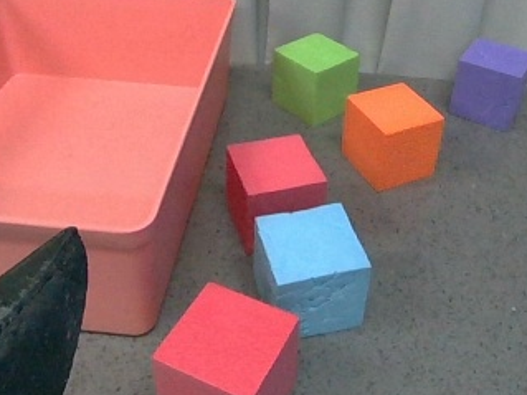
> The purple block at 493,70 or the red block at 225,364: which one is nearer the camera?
red block
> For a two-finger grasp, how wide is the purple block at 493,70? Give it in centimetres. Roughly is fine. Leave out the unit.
6
